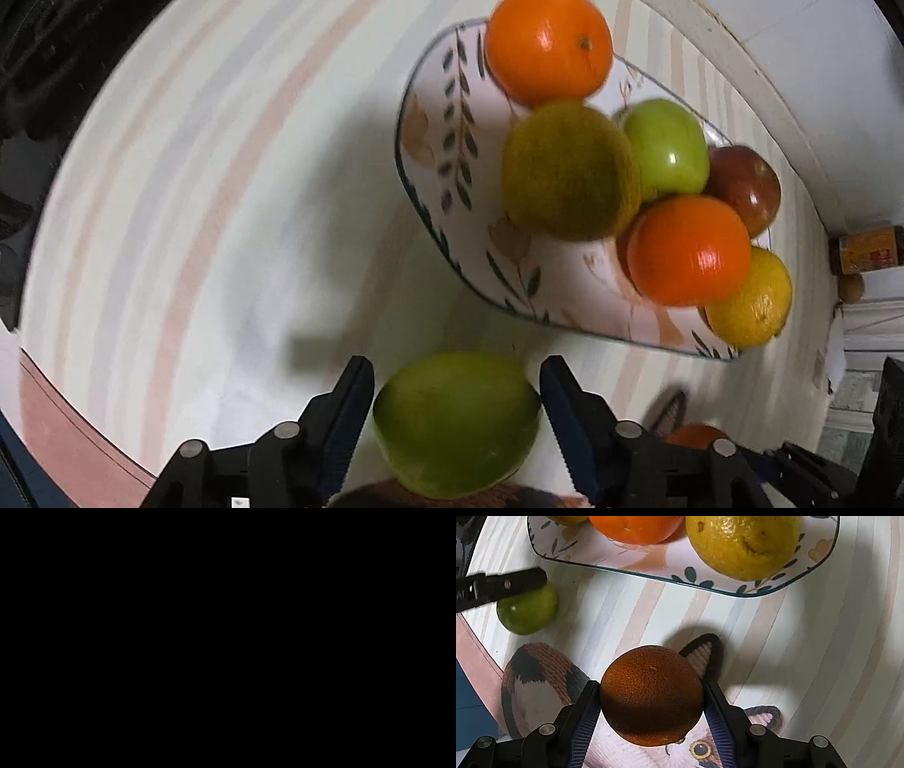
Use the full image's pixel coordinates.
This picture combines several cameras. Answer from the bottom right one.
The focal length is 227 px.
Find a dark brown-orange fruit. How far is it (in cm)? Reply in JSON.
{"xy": [652, 699], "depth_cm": 9.3}
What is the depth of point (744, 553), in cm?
8.9
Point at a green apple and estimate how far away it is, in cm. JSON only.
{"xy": [527, 610], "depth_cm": 16.4}
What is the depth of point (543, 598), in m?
0.171
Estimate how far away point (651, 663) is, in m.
0.099
